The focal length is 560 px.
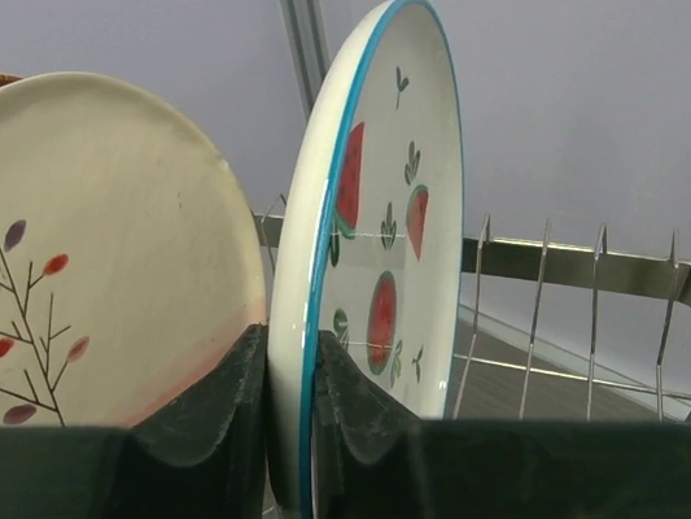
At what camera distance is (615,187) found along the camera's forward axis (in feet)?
1.72

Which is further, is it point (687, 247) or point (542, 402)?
point (542, 402)

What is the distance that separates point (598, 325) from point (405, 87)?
1.677ft

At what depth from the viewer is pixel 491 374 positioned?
0.69 m

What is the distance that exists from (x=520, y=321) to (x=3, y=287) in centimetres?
61.4

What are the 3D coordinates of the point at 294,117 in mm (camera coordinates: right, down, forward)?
(-61, -169, 668)

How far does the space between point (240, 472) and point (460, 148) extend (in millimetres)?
218

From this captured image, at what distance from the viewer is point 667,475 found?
0.110 feet

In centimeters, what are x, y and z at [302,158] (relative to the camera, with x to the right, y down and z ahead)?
(-1.0, -2.3, 12.7)

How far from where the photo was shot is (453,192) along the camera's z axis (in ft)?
0.92

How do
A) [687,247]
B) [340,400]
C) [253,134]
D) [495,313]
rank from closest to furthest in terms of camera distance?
[340,400], [687,247], [253,134], [495,313]

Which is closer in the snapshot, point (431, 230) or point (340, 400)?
point (340, 400)

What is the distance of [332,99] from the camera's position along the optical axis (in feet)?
0.43

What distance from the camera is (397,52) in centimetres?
19.0

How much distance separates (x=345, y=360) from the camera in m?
0.12

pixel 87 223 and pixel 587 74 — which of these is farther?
pixel 587 74

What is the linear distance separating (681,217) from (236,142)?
43.0cm

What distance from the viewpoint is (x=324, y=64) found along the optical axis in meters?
0.63

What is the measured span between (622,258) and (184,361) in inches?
8.92

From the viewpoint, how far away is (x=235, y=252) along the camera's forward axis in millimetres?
318

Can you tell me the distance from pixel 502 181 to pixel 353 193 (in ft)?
1.50

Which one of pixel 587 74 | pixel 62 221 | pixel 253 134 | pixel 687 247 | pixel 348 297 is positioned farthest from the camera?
pixel 253 134

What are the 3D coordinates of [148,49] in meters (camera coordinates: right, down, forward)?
(-0.175, -0.186, 0.486)
